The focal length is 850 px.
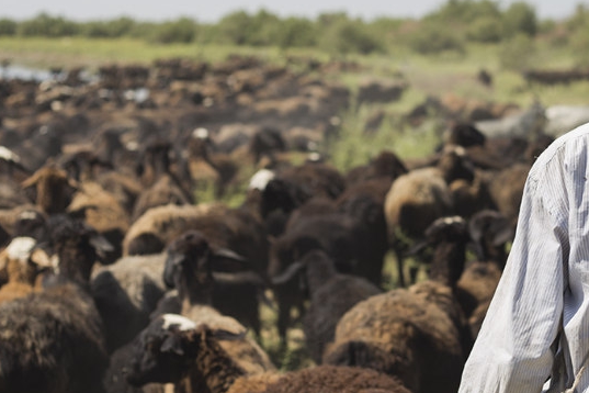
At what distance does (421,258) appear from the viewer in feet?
34.7

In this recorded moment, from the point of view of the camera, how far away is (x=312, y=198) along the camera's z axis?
1256 cm

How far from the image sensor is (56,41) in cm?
7655

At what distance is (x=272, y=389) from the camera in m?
5.16

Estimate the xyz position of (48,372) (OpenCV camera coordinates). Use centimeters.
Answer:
(-177, 128, 627)

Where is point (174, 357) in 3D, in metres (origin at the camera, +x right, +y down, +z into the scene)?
(-0.80, 1.08, 5.74)

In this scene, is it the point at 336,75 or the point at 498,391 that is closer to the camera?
the point at 498,391

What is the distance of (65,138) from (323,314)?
58.2 ft

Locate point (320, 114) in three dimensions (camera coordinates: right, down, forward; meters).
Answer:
(0.90, -2.72, 28.54)

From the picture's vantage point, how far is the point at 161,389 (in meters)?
6.39

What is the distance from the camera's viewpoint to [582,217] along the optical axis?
213cm

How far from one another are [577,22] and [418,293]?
5531 centimetres

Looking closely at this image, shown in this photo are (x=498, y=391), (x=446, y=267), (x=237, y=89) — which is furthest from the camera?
(x=237, y=89)

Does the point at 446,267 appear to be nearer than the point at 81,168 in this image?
Yes

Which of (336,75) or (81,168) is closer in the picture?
(81,168)

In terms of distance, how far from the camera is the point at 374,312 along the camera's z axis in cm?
694

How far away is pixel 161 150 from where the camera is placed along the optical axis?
47.2 ft

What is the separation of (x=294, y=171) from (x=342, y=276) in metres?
6.33

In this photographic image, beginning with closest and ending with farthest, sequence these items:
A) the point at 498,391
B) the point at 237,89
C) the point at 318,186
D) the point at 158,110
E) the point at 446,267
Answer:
the point at 498,391 < the point at 446,267 < the point at 318,186 < the point at 158,110 < the point at 237,89

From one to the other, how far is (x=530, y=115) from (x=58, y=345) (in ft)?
55.9

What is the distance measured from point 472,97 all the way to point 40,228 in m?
24.1

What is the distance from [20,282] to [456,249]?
4417 mm

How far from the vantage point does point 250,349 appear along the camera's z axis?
6479 mm
